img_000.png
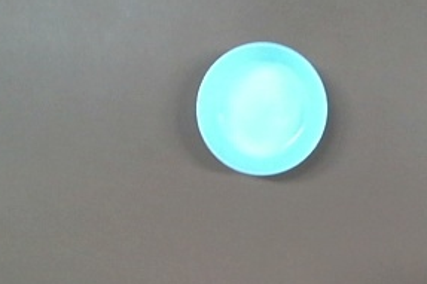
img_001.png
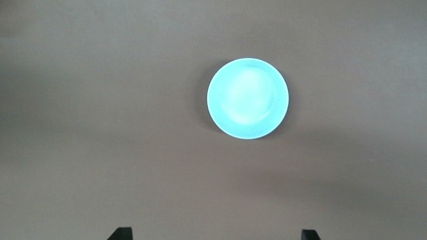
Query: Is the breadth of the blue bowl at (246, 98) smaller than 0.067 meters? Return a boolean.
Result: False
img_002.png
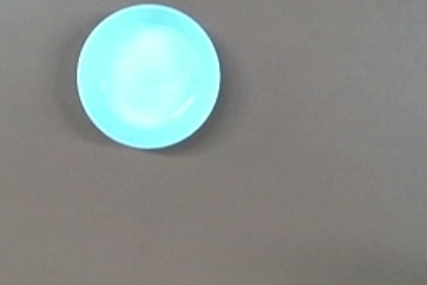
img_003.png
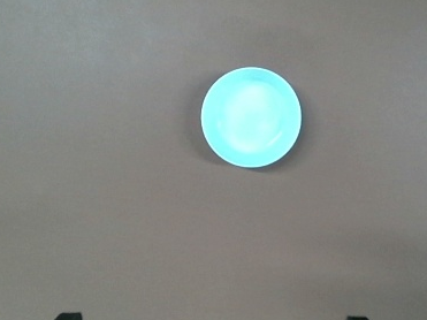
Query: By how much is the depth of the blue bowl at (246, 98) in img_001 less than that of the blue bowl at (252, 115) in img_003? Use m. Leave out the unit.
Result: 0.112
